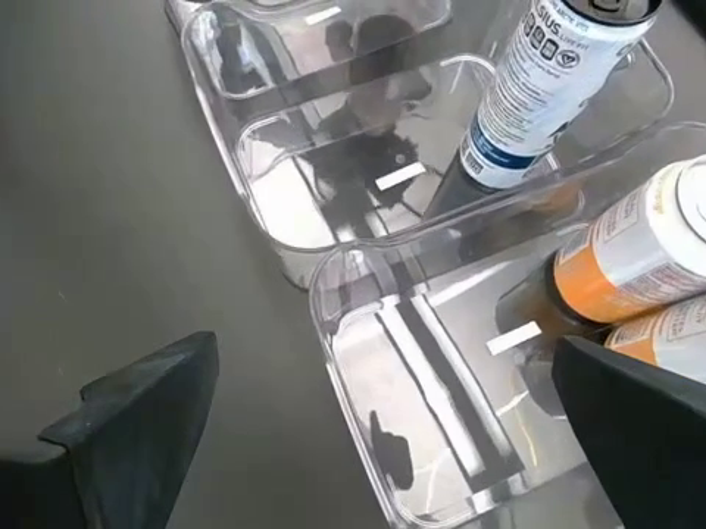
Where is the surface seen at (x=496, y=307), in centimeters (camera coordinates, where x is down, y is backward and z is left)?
(3.1, -33.7, -10.1)

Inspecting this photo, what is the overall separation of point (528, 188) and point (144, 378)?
0.808ft

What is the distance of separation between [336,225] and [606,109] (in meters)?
0.210

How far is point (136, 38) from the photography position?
401 millimetres

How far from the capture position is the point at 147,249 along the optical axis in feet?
1.107

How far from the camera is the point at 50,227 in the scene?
33.8 centimetres

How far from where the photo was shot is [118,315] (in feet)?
1.051

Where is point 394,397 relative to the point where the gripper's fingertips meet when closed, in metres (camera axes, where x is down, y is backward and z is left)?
(0.068, -0.204, -0.019)

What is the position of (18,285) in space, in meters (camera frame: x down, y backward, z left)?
(0.015, -0.322, 0.232)

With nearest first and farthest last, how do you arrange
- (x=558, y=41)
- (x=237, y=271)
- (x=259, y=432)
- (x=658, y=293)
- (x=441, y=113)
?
(x=558, y=41) → (x=658, y=293) → (x=259, y=432) → (x=237, y=271) → (x=441, y=113)

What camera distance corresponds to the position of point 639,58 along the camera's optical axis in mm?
295

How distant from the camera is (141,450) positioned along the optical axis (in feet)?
0.243

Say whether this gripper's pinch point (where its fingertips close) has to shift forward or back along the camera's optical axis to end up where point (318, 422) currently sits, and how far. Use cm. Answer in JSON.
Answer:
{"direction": "forward", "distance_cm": 19.7}

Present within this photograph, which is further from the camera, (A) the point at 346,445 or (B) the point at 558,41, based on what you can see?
(A) the point at 346,445

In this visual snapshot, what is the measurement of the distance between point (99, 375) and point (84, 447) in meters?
0.283

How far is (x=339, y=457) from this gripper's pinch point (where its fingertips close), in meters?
0.218

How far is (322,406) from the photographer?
31.0 centimetres

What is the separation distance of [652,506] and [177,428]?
0.082 metres

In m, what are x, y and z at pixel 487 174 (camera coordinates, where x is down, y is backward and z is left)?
(-0.065, -0.346, -0.097)

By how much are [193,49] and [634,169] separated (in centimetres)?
28.3

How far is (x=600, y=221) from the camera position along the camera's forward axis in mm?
288

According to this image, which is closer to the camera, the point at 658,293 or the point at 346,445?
the point at 658,293

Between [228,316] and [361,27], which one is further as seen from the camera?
[361,27]

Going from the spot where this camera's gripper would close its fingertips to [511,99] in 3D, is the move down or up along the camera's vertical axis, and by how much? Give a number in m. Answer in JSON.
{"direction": "up", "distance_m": 0.117}

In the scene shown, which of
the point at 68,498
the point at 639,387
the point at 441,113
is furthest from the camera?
the point at 441,113

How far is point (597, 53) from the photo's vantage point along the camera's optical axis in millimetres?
231

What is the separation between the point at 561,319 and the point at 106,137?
0.367 metres
